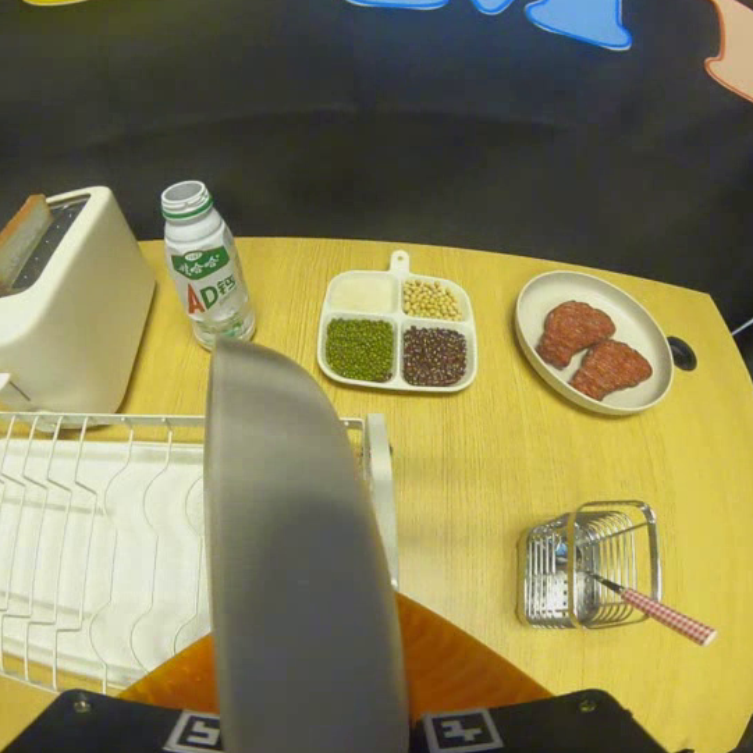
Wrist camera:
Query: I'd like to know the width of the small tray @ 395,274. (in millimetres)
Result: 165 millimetres
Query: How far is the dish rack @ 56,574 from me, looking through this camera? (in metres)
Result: 0.313 metres
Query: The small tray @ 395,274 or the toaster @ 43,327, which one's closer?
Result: the toaster
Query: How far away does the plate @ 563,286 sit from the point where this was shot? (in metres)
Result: 0.506 metres
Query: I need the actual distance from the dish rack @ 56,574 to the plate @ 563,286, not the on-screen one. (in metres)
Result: 0.654 metres
